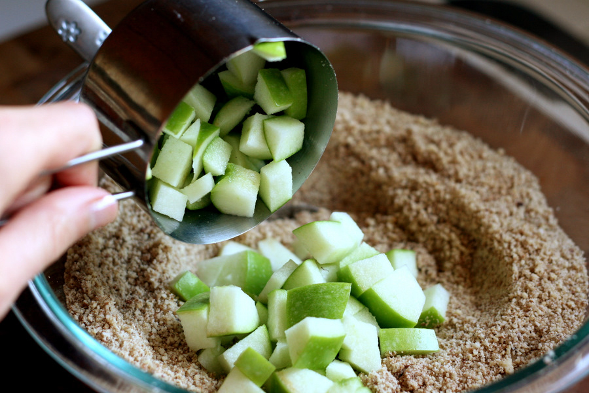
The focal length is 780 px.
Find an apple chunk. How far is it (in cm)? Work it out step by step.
Pixel: (395, 299)
Endpoints: (370, 310), (421, 289)
Apparent size = √((421 - 370)² + (310 - 289)²) = 55 px
Real size ≈ 1.8 cm
Depth = focal length · real size / apparent size = 780 · 1.8 / 55 = 25.5 cm
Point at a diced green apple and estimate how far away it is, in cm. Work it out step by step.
Pixel: (236, 271)
Endpoints: (195, 270), (271, 272)
Apparent size = √((271 - 195)² + (272 - 270)²) = 76 px
Real size ≈ 2.7 cm
Depth = focal length · real size / apparent size = 780 · 2.7 / 76 = 27.7 cm
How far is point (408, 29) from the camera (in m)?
0.327
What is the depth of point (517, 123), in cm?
31.5
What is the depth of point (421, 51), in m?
0.327
